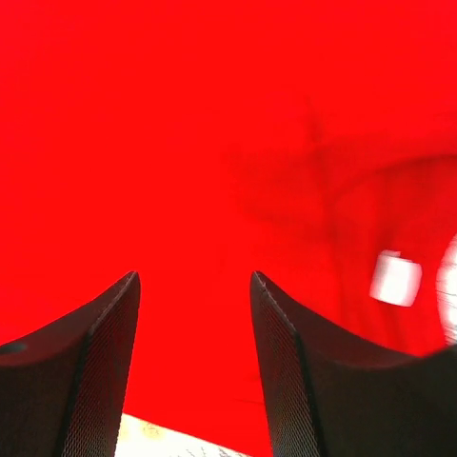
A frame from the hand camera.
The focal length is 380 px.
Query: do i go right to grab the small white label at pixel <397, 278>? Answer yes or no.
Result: Yes
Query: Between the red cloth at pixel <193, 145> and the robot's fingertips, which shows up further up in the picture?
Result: The red cloth at pixel <193, 145>
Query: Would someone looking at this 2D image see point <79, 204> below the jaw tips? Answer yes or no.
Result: No
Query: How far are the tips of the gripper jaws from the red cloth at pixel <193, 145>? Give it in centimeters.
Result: ~12.0 centimetres
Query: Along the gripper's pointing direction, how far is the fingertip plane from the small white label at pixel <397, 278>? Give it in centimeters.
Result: ~3.5 centimetres
